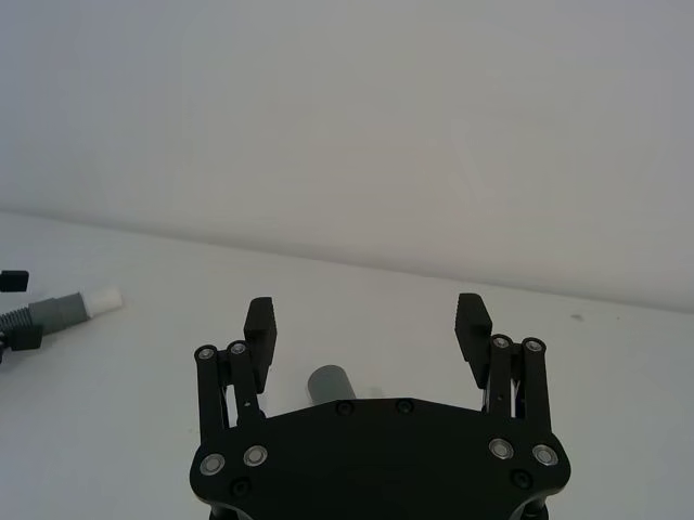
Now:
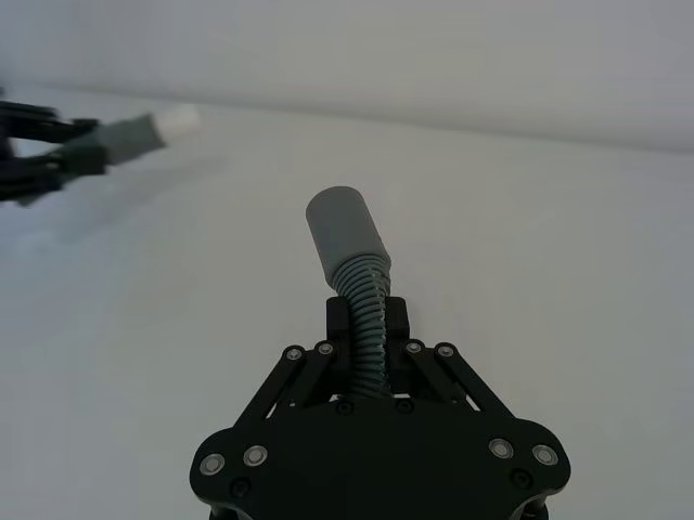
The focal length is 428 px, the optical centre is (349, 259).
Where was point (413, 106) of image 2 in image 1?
[313, 244]
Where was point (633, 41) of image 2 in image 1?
[464, 214]
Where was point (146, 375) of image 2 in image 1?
[46, 471]
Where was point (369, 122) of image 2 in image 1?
[276, 254]
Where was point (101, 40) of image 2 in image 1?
[34, 164]
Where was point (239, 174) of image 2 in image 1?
[157, 289]
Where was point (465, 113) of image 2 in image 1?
[353, 252]
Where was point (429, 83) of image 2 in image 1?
[326, 228]
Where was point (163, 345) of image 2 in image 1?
[67, 441]
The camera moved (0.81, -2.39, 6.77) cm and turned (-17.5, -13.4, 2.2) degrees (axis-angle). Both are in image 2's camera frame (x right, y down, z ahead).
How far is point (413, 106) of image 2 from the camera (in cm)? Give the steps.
Match in image 1: (313, 244)
Lens distortion: small
Corrected for the turn = (313, 244) rotated by (17.5, 13.4, -2.2) degrees = (412, 106)
Disparity in x = 412 − 413 = -1 px, too small to triangulate
Depth by eye ≈ 39.9 cm
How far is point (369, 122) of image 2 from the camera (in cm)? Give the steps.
Match in image 1: (276, 254)
Lens distortion: small
Corrected for the turn = (276, 254) rotated by (17.5, 13.4, -2.2) degrees = (374, 120)
Disparity in x = 374 − 369 = 5 px, too small to triangulate
Depth by eye ≈ 40.1 cm
